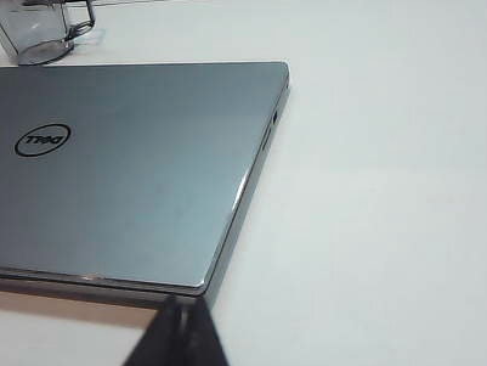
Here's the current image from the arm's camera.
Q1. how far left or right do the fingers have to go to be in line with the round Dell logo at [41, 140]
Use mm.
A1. Left by 140 millimeters.

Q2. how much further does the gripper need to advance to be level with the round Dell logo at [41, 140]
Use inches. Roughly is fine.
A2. 10 inches.

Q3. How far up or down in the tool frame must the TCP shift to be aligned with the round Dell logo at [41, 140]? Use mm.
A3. Down by 151 millimeters.

